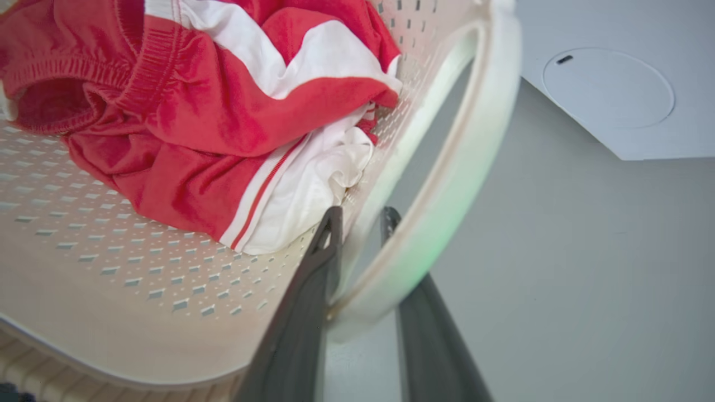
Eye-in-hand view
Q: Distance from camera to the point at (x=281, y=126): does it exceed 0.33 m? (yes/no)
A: No
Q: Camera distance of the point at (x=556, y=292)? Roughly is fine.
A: The z-distance from the camera to the point at (x=556, y=292) is 0.26 m.
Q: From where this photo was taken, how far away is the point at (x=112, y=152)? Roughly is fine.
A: The scene depth at the point at (x=112, y=152) is 0.20 m.
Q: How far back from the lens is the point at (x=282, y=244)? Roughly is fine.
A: Along the camera's viewing axis, the point at (x=282, y=244) is 0.20 m out.
